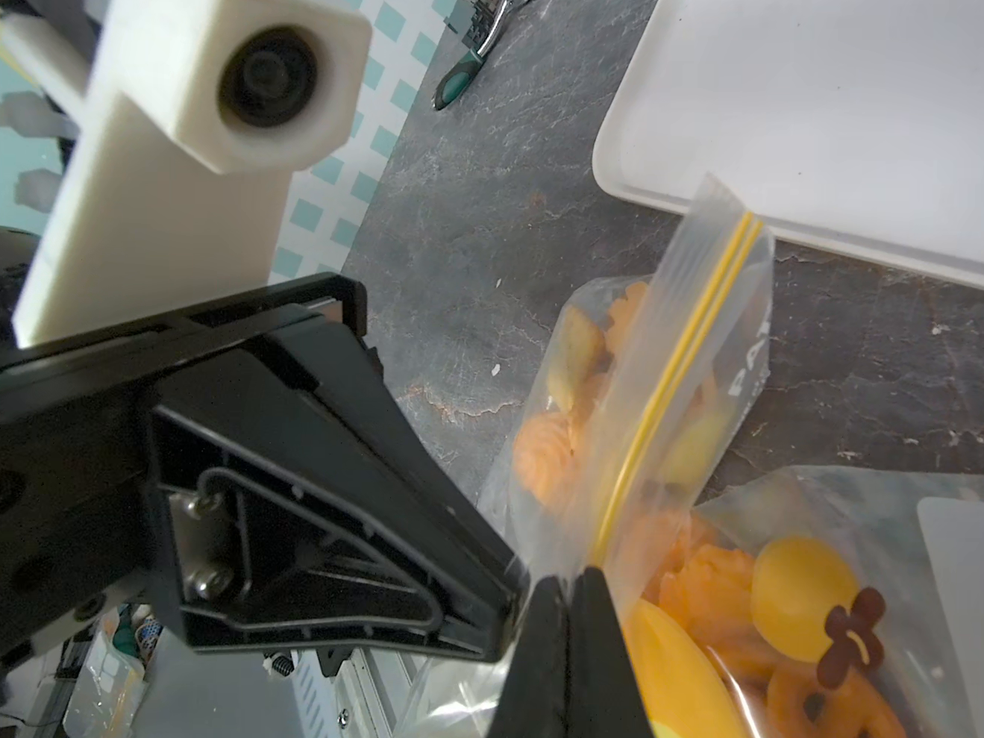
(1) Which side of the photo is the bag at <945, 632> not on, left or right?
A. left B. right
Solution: A
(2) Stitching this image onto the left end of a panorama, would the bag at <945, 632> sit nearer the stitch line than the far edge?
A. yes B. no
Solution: A
